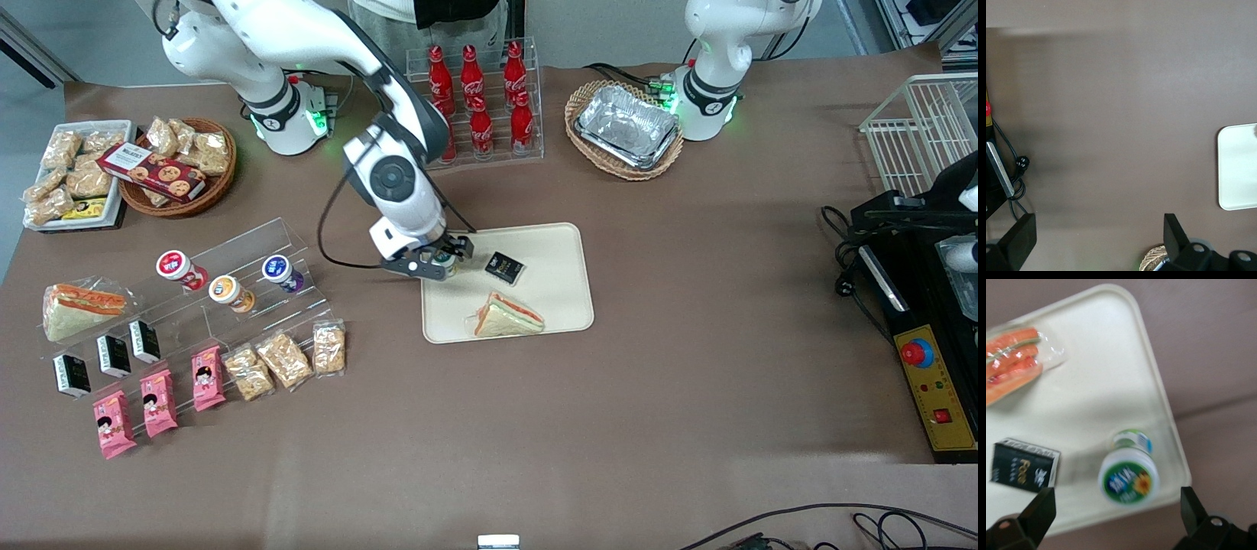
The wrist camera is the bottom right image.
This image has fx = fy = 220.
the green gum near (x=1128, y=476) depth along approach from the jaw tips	38 millimeters
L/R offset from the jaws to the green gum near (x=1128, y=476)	5 millimeters right
